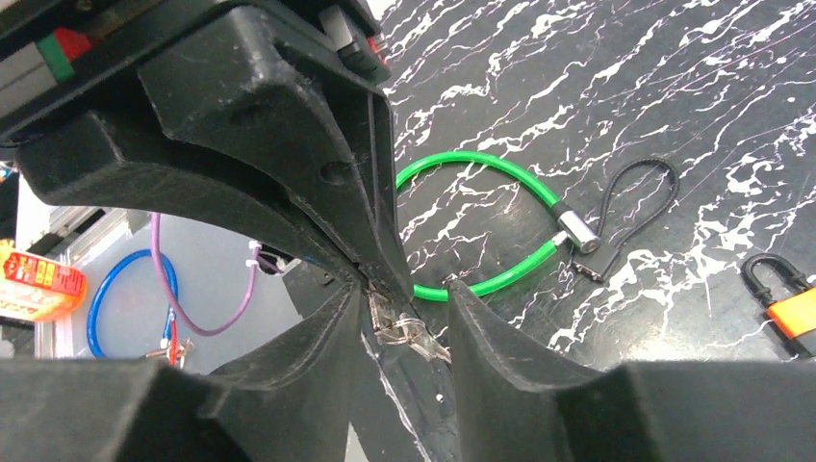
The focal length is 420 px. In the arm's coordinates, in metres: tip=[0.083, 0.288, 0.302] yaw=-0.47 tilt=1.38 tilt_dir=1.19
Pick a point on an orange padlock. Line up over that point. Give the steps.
Orange padlock: at (791, 312)
Spot straight below the gripper: (386, 284)
Offset right in the picture ≈ 0.211 m
Offset up in the picture ≈ 0.038 m (as if seen from straight overhead; perspective puts the point's pixel below the landing spot)
Picture right, in the arm's axes = (cos(yaw), sin(yaw)) = (cos(-0.47), sin(-0.47)) = (0.892, -0.453)
Picture up, in the arm's axes = (-sin(yaw), cos(yaw)) = (0.453, 0.892)
Move = offset right × picture right + offset up × picture up = 0.211 × (0.892, -0.453) + 0.038 × (0.453, 0.892) = (0.205, -0.062) m
Target = tip + move = (0.083, 0.288) + (0.205, -0.062) = (0.288, 0.226) m
Distance to move = √(0.205² + (-0.062)²) = 0.214 m
Lined up already (within 0.02 m)? 0.214 ≥ 0.02, so no
